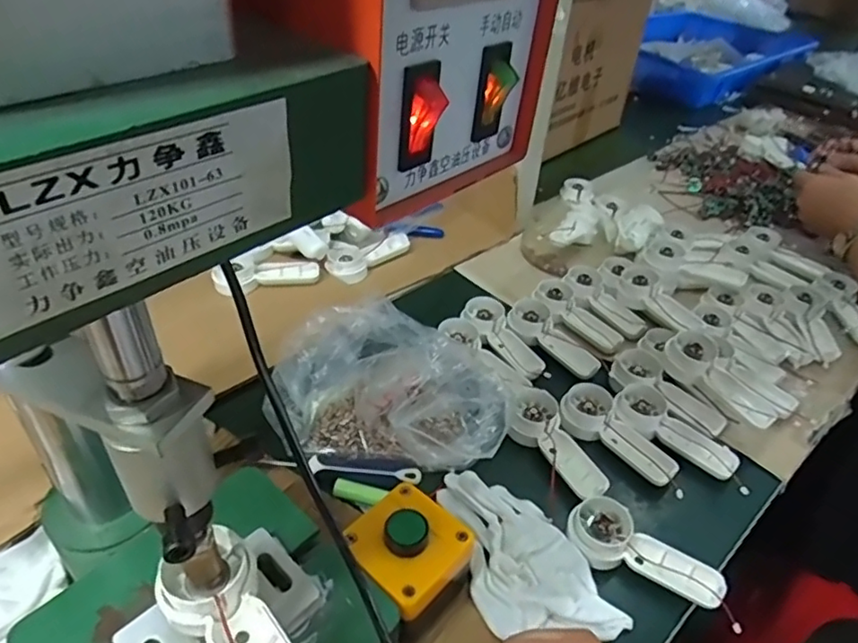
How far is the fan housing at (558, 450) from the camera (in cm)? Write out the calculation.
Endpoints: (515, 391), (586, 498)
Real span: about 10.9 cm
Span in the image = sqrt((586 - 515)^2 + (498 - 391)^2) = 128 px
Focal length: about 590 px
Distance from the camera = focal length * real span / span in the image = 590 * 10.9 / 128 = 50.2 cm
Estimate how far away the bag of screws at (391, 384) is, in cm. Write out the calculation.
Endpoints: (275, 384), (505, 386)
Real span: about 20.0 cm
Span in the image = sqrt((505 - 275)^2 + (386 - 384)^2) = 230 px
Distance from the camera = focal length * real span / span in the image = 590 * 20.0 / 230 = 51.3 cm
